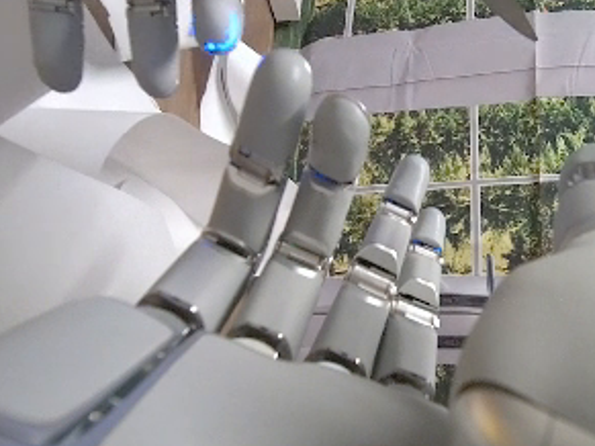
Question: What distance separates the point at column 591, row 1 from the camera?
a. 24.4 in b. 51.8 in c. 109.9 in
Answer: a

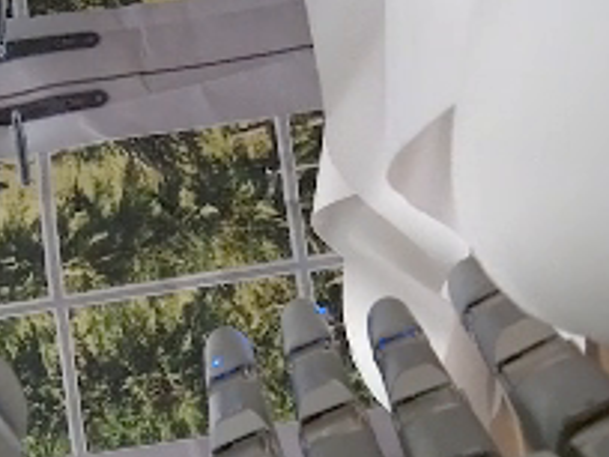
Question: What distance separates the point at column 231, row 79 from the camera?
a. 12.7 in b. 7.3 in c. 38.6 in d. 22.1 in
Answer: d

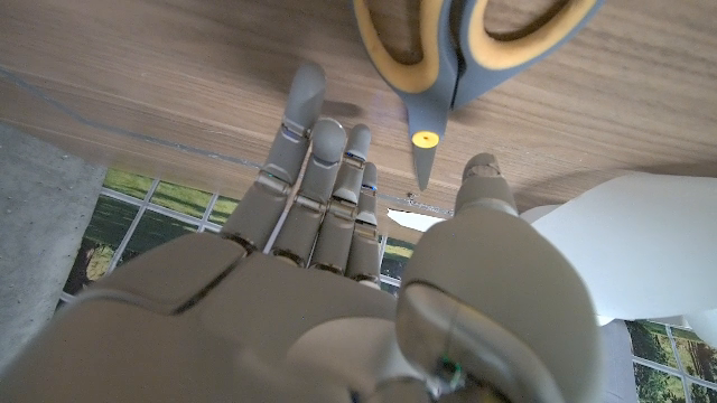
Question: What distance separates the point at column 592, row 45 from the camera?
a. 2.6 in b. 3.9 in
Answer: b

